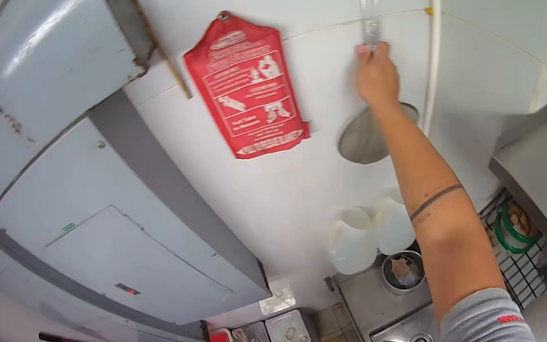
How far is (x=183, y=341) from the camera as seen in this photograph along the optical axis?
1011mm

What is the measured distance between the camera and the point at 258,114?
1.494 feet

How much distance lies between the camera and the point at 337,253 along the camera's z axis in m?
0.830

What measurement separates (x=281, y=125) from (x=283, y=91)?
2.64 inches

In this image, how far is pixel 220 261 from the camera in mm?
575

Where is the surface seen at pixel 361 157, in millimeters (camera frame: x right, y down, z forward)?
(210, -35, 603)

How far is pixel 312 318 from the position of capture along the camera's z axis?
5.519 ft

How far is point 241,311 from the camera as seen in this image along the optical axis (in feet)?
4.781

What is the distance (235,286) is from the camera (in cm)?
67.2

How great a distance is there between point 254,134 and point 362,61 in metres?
0.240

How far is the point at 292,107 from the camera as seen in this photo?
1.513 ft

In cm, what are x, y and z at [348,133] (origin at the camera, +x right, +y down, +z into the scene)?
(16.6, -8.5, 55.7)

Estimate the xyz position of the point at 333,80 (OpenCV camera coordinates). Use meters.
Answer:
(0.113, -0.178, 0.477)

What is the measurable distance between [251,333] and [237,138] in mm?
1417

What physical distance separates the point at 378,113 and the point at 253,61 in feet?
0.713

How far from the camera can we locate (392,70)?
1.320 feet

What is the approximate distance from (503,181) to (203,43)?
54.2 centimetres
